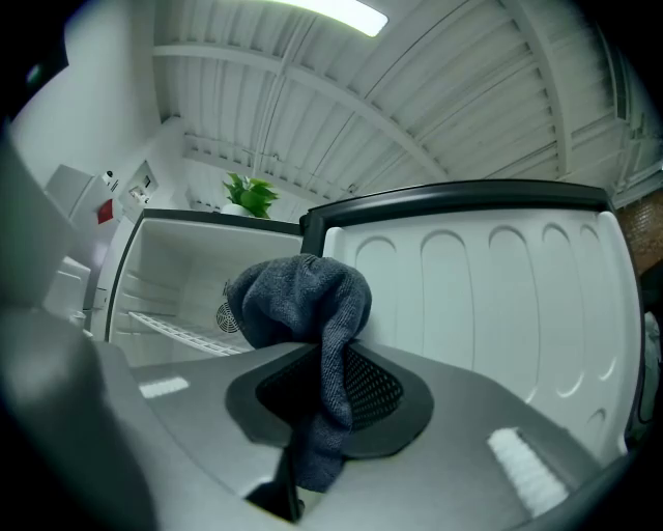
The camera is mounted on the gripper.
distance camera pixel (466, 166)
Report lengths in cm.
It's about 147 centimetres away.
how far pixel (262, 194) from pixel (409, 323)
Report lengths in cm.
It comes to 41 centimetres.
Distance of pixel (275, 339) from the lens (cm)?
The camera is 10 centimetres from pixel (275, 339).
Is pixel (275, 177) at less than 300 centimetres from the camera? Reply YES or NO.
YES.
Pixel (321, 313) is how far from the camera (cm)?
Estimated at 10 centimetres.
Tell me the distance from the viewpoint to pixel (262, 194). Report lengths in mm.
357 millimetres, roughly.
